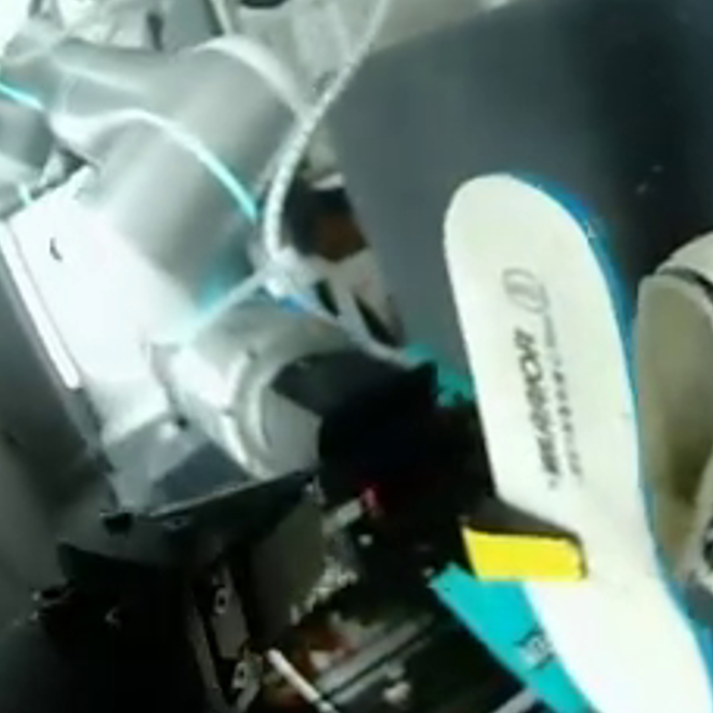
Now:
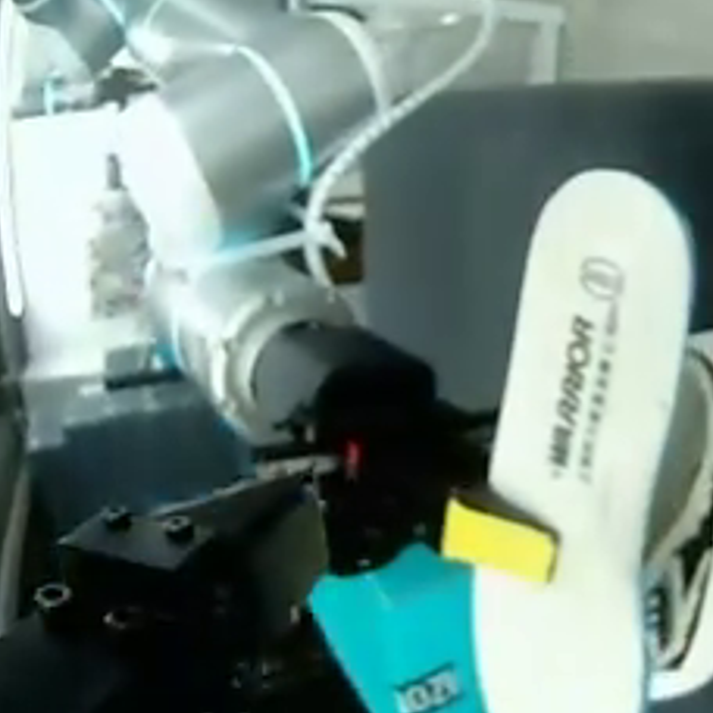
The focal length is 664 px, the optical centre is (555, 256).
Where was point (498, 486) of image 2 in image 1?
[508, 499]
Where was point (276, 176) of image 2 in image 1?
[222, 222]
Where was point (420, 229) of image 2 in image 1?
[397, 187]
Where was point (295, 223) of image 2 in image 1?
[252, 265]
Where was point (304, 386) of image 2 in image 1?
[306, 435]
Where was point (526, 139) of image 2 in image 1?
[465, 78]
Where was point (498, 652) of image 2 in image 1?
[561, 644]
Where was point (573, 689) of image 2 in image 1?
[637, 673]
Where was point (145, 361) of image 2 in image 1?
hidden
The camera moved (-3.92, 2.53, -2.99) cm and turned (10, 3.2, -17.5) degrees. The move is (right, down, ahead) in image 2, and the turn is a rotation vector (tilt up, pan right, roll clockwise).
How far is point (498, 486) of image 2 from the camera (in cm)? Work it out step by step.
Same point in image 1: (508, 499)
Lens distortion: too large to triangulate
Depth by eye ≈ 22.9 cm
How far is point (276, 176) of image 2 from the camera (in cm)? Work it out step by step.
Same point in image 1: (222, 222)
Lens distortion: too large to triangulate
Depth by eye ≈ 35.7 cm
